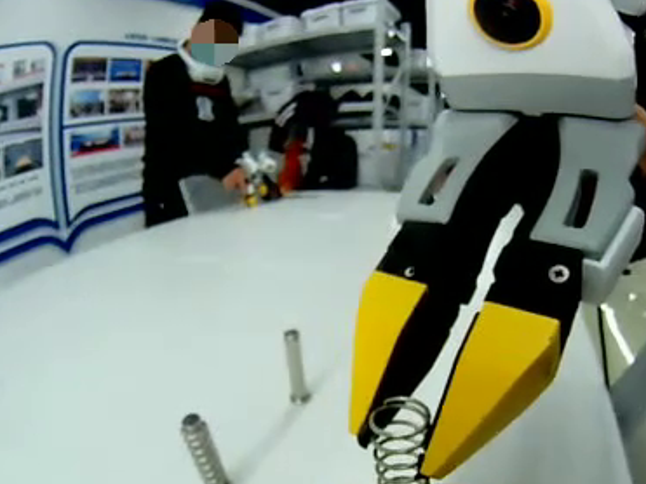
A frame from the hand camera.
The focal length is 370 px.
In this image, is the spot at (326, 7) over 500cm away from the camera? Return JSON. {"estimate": false}
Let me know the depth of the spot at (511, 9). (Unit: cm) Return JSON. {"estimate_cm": 9}
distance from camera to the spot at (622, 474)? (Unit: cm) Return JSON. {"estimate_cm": 14}
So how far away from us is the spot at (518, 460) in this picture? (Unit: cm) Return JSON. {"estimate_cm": 18}
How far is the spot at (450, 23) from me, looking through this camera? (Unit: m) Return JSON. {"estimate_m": 0.11}
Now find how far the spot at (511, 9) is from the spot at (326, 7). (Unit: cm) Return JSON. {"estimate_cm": 272}
